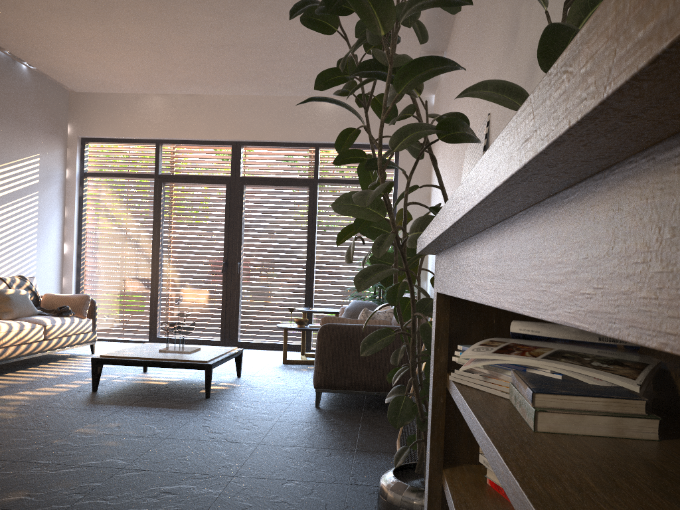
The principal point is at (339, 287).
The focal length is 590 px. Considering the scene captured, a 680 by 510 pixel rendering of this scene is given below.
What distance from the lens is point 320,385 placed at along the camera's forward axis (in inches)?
186

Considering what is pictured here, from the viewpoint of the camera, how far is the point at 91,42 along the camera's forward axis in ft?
20.3

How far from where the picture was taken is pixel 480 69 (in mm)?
3753

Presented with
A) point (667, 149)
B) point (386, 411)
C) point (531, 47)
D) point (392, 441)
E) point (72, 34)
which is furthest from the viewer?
point (72, 34)

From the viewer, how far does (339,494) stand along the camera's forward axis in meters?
2.88

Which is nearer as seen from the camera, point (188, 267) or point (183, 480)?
point (183, 480)

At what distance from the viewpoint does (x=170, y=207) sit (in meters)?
8.43

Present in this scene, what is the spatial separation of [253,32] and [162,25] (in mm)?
871

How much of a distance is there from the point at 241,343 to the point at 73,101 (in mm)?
4174

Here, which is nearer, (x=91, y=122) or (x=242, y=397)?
(x=242, y=397)

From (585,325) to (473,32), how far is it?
433 centimetres

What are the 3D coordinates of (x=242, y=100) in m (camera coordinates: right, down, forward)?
(-1.36, -2.59, 8.14)

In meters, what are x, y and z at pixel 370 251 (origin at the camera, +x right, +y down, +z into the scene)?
(0.11, -0.13, 2.18)

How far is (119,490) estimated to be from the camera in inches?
111

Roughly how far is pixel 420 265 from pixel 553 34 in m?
1.27

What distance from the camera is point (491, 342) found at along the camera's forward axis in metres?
1.20

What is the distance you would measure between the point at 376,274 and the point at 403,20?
722 millimetres

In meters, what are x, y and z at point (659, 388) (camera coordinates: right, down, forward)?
(0.58, 0.18, 1.07)

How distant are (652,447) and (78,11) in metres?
6.11

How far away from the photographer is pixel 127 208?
847 centimetres

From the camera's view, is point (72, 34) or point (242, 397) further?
point (72, 34)

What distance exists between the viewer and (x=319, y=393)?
15.6ft

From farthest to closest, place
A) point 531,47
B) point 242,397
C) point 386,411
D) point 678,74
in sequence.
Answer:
1. point 242,397
2. point 386,411
3. point 531,47
4. point 678,74
